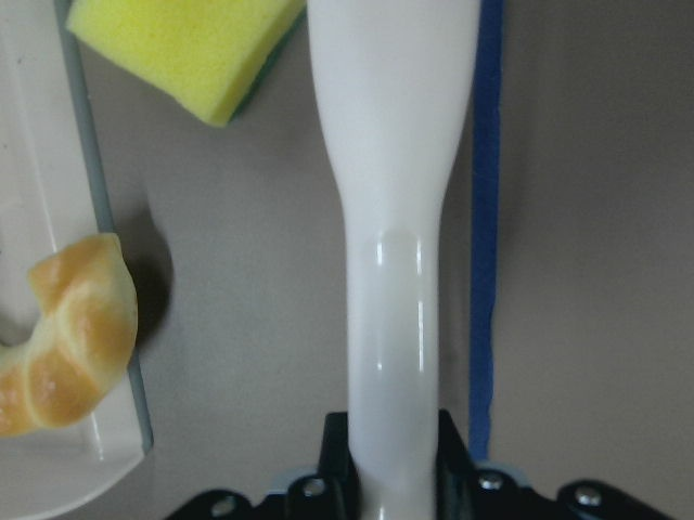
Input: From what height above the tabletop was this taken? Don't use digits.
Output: Nineteen centimetres
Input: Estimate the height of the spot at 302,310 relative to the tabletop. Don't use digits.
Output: Zero centimetres
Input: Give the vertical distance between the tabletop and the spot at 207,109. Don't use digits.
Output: Two centimetres
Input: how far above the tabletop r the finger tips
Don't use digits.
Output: Five centimetres
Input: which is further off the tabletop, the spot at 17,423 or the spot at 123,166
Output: The spot at 17,423
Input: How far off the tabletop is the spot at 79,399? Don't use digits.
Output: Three centimetres
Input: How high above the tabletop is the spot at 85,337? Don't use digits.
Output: Three centimetres
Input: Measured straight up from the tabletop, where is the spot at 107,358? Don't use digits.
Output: Three centimetres
